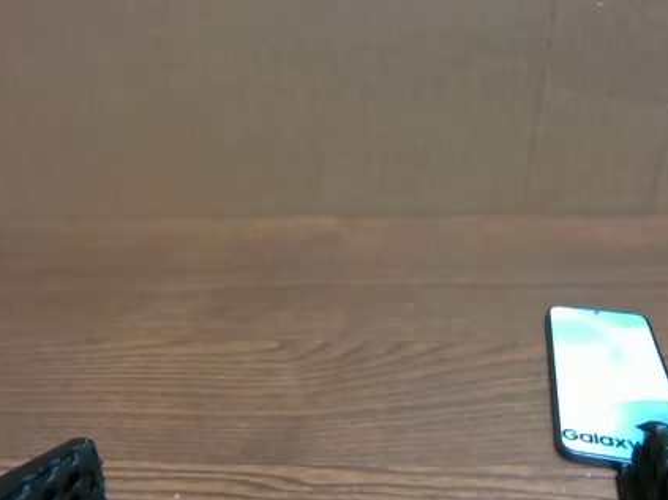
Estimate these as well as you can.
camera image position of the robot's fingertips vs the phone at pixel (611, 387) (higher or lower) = Lower
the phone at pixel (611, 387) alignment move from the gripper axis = Right 17.2 cm, down 13.7 cm
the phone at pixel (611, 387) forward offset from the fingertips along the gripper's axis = 20.3 cm
